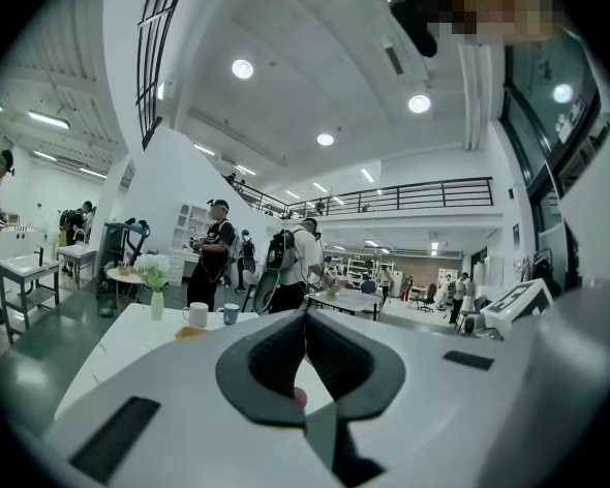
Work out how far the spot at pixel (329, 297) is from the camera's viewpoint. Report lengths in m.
about 1.818 m
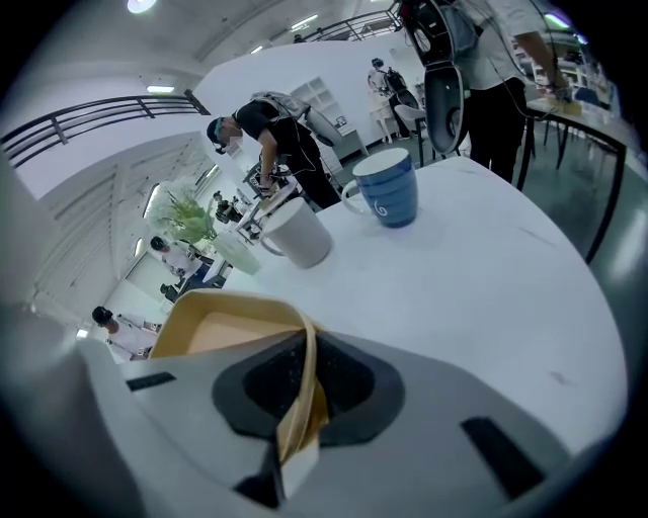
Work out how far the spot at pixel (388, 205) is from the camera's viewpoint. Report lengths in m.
about 0.173 m
